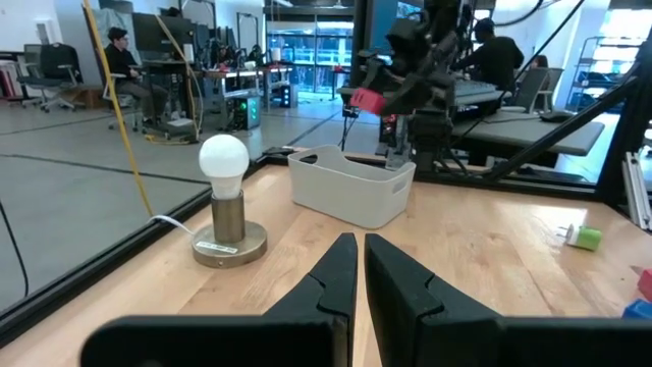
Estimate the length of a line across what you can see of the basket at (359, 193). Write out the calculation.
Physical size ≈ 20.2 cm
Opposite edges: (291, 174), (406, 199)
Size in pixels = √((406 − 291)² + (199 − 174)²) = 118 px
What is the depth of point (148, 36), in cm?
346.1
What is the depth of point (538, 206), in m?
0.641
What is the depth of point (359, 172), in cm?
63.6
